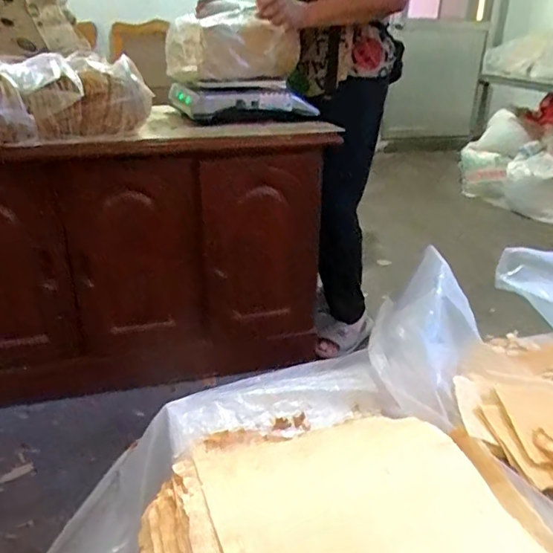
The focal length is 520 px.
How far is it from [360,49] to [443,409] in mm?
1076

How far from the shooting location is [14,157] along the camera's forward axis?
1108mm

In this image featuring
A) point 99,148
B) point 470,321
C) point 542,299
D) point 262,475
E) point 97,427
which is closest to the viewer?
point 262,475

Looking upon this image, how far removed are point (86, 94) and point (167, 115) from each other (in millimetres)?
423

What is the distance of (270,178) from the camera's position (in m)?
1.336

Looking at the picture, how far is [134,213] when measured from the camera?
1.308 metres

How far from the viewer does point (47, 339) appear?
1.352 metres

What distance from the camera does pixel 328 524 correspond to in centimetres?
44.4

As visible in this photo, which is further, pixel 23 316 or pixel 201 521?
pixel 23 316

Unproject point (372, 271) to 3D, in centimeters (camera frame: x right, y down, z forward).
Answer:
(40.4, -2.0, 219.2)

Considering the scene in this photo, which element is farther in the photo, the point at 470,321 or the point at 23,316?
the point at 23,316

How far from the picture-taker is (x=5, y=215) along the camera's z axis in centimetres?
122.3

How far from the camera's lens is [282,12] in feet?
4.138

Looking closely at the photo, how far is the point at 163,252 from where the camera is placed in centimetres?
138.2

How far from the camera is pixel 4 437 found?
125.7 centimetres

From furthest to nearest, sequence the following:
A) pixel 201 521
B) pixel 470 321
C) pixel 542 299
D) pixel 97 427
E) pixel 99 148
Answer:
1. pixel 97 427
2. pixel 99 148
3. pixel 542 299
4. pixel 470 321
5. pixel 201 521

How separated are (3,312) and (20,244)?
0.618 ft

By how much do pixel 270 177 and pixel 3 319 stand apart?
774mm

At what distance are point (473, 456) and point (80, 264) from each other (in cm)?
107.5

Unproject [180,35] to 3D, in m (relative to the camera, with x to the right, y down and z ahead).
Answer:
(-0.218, -0.545, 1.181)

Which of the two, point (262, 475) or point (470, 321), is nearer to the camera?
point (262, 475)

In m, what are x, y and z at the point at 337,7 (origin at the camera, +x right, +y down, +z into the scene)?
(0.152, -0.667, 1.298)

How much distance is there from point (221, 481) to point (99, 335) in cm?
96.8
